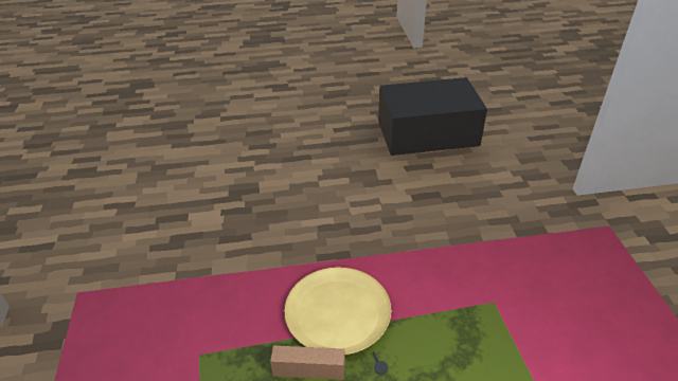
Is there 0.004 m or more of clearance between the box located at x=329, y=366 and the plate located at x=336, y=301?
yes
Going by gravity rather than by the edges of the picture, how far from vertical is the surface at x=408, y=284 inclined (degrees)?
90°
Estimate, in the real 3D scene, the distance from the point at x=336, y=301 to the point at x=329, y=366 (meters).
0.198 m
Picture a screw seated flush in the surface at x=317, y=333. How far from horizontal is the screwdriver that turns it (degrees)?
90°
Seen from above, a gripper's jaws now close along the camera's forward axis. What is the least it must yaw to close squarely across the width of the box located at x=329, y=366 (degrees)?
4°
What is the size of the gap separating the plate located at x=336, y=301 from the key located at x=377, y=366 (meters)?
0.015 m
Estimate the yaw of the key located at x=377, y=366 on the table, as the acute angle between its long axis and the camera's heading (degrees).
39°
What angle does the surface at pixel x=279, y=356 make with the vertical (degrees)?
88°
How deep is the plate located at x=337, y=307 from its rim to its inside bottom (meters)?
0.018 m
